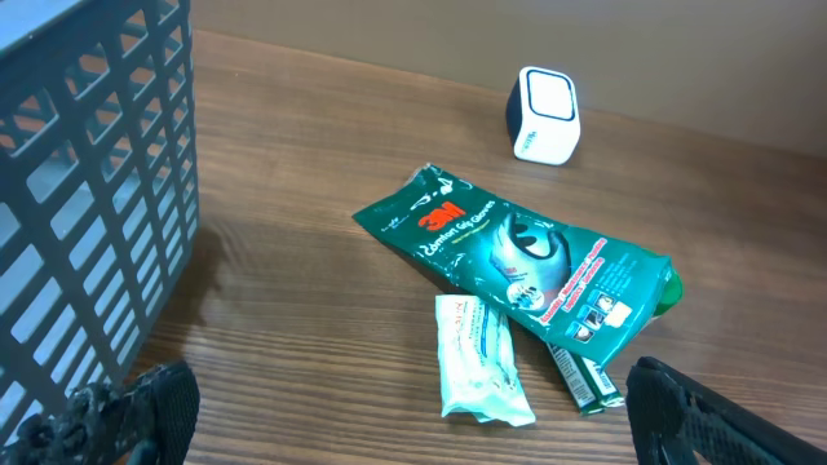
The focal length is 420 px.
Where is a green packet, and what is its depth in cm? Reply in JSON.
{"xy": [582, 286], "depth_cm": 36.4}
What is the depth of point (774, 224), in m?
0.652
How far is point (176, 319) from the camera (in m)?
0.348
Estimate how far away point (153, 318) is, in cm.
32.5
